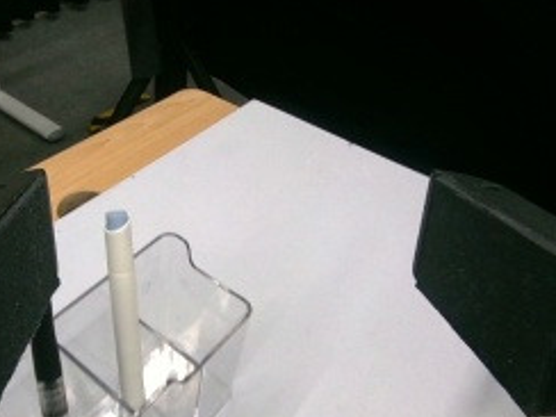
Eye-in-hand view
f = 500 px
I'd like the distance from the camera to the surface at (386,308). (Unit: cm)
38.5 centimeters
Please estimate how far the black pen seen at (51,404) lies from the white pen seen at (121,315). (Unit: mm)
53 millimeters
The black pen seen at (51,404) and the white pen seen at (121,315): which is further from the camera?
the white pen
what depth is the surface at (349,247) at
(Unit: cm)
42.9 centimeters
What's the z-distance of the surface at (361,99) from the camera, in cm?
98.2 centimeters
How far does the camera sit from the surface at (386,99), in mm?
931 millimeters
